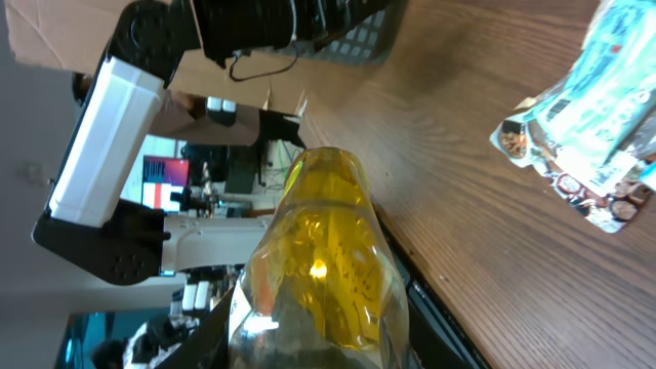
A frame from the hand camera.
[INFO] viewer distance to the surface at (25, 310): 403.3 cm.
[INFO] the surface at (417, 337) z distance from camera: 6.7 cm.
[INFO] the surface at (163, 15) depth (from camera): 29.7 cm.
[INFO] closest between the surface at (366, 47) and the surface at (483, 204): The surface at (483, 204).
